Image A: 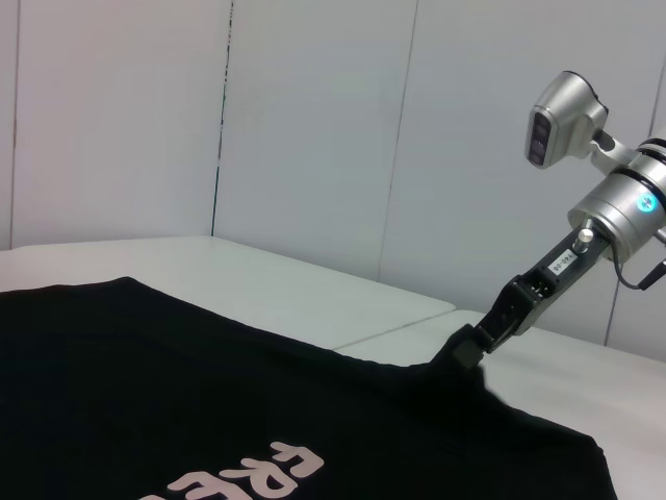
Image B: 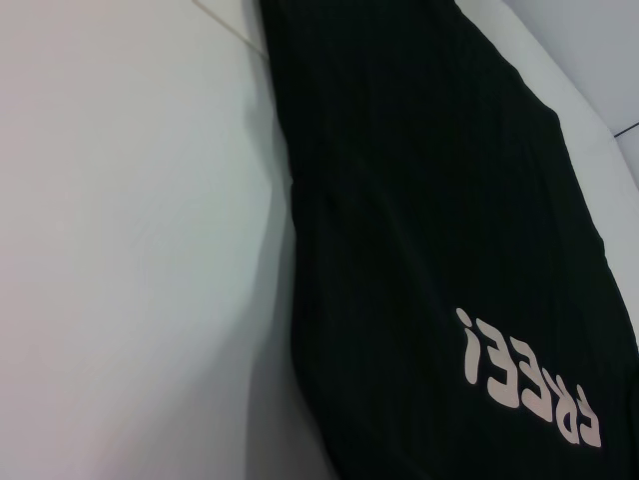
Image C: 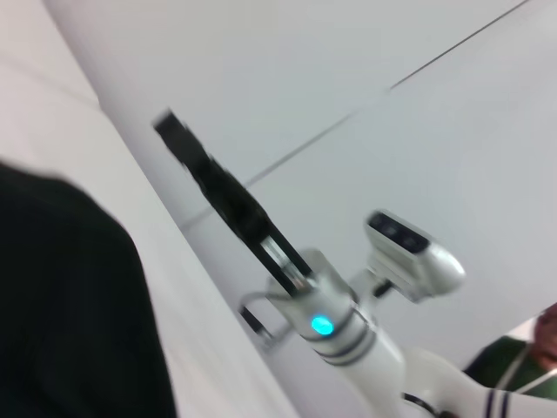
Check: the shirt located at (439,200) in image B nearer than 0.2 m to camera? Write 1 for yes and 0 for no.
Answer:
0
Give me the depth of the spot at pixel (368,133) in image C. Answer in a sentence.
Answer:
Measured from the camera, the spot at pixel (368,133) in image C is 0.783 m away.
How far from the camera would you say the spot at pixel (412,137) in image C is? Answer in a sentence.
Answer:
The estimated depth of the spot at pixel (412,137) in image C from the camera is 0.777 m.
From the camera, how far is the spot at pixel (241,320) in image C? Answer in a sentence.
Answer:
The photo places the spot at pixel (241,320) in image C at a depth of 0.788 m.
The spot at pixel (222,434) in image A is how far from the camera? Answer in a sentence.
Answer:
Along the camera's viewing axis, the spot at pixel (222,434) in image A is 0.478 m out.
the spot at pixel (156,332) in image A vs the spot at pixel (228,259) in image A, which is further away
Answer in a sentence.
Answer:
Checking the spot at pixel (156,332) in image A against the spot at pixel (228,259) in image A, the farther from the camera turns out to be the spot at pixel (228,259) in image A.
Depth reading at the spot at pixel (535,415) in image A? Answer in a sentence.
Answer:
The spot at pixel (535,415) in image A sits 0.598 m from the camera.
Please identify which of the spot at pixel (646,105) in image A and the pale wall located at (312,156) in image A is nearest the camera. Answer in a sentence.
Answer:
Of the spot at pixel (646,105) in image A and the pale wall located at (312,156) in image A, the shallower in depth is the spot at pixel (646,105) in image A.
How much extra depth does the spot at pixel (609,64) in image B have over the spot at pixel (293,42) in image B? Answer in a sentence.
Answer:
Relative to the spot at pixel (293,42) in image B, the spot at pixel (609,64) in image B is further back by 0.677 m.
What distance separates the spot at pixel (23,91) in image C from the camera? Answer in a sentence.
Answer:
The range from the camera to the spot at pixel (23,91) in image C is 0.551 m.
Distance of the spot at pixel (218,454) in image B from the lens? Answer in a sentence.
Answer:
The depth of the spot at pixel (218,454) in image B is 0.198 m.
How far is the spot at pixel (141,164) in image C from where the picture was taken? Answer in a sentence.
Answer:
Looking through the camera, the spot at pixel (141,164) in image C is about 0.811 m away.
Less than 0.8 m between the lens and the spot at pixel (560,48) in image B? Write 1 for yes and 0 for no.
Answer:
0
